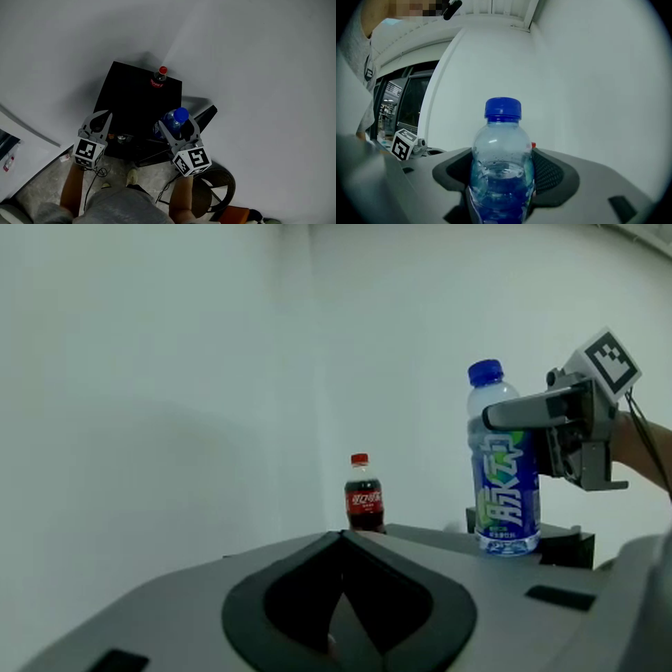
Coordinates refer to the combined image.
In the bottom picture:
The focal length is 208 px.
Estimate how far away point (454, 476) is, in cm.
57.0
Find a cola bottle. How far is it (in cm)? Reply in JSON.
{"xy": [363, 496], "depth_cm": 31.0}
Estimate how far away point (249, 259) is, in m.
0.61
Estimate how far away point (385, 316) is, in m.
0.72
